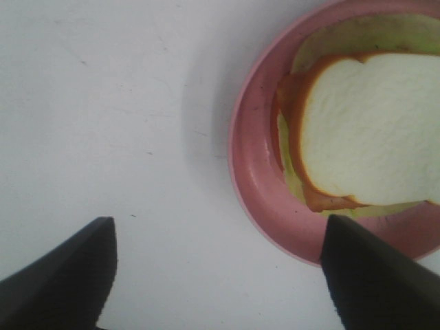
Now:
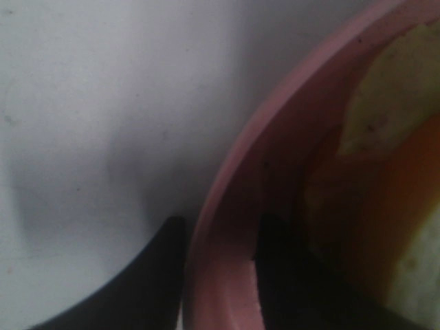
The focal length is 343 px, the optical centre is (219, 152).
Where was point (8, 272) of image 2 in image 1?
[149, 128]
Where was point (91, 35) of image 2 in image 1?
[209, 29]
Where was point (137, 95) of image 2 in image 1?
[221, 56]
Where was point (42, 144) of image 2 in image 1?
[179, 71]
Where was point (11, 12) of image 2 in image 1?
[181, 16]
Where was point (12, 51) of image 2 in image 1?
[178, 31]
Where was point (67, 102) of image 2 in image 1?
[193, 54]
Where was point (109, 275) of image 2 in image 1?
[192, 139]
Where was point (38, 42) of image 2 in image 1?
[188, 29]
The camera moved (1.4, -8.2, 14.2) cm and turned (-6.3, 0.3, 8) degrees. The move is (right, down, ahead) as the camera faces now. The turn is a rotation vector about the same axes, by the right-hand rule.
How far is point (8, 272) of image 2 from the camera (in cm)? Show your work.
Match in image 1: (149, 128)
Lens distortion: small
Corrected for the turn = (149, 128) rotated by (6.3, -0.3, -8) degrees = (141, 100)
Disparity in y = 100 - 272 = -172 px
Pixels from centre = 100 - 152 = -52 px
Depth = (focal length * move down - pixels from centre * move ahead) / disparity = (343 * (-8.2) - (-52) * 14.2) / (-172) = (-2812.6 - (-738.4)) / (-172) = -2074.2 / (-172) = 12.1 cm
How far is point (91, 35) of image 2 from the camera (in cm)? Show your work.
Match in image 1: (209, 29)
Lens distortion: small
Corrected for the turn = (209, 29) rotated by (6.3, -0.3, -8) degrees = (186, -13)
Disparity in x = 186 - 91 = 95 px
Pixels from centre = 186 - 219 = -33 px
Depth = (focal length * move right - pixels from centre * move ahead) / disparity = (343 * 1.4 - (-33) * 14.2) / 95 = (480.2 - (-468.6)) / 95 = 948.8 / 95 = 10.0 cm
